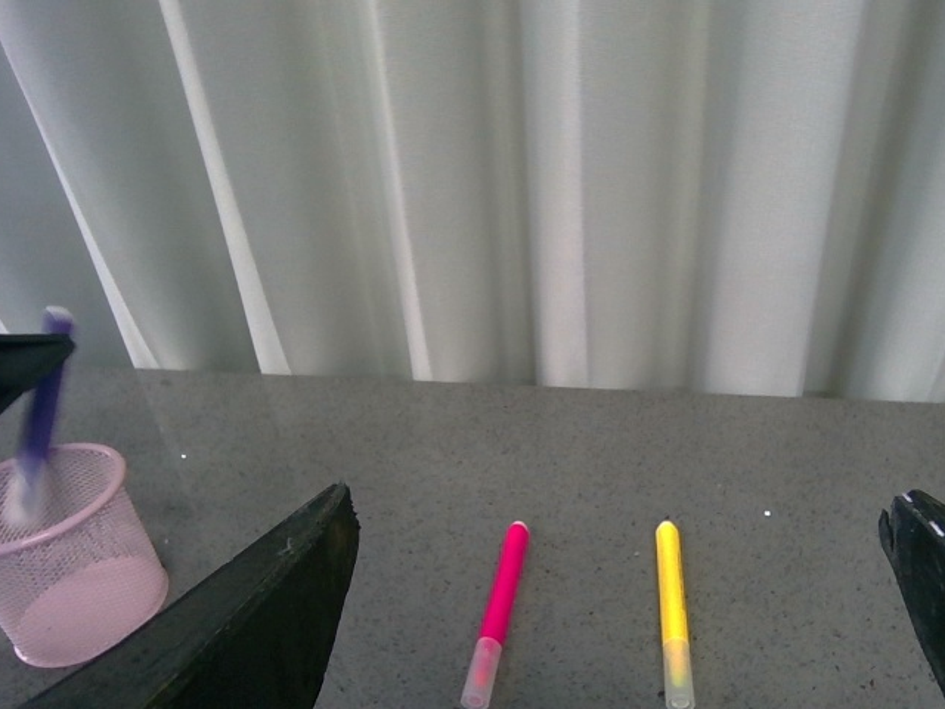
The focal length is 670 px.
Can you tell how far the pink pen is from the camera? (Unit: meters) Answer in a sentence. The pink pen sits about 0.397 metres away.
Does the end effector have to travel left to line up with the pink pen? Yes.
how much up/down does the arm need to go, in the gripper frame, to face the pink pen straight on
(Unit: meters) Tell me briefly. 0.265 metres down in the wrist view.
